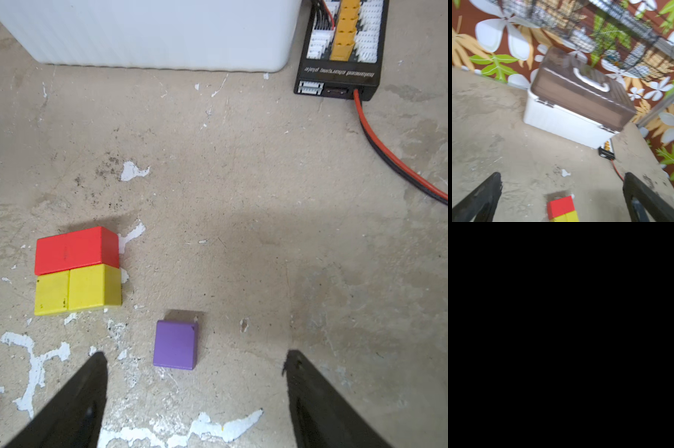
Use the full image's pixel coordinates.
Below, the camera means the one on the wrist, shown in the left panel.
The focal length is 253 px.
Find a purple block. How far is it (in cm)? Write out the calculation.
Pixel: (174, 344)
Endpoints: (154, 343), (197, 347)
Apparent size = sqrt((197 - 154)**2 + (347 - 343)**2) = 43 px
Actual size ~ 3.2 cm
Depth = focal length * actual size / apparent size = 253 * 3.2 / 43 = 18.8 cm
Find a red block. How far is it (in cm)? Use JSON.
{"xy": [75, 250], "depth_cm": 20.6}
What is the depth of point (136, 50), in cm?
26.2
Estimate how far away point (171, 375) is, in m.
0.194
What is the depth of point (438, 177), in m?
0.197
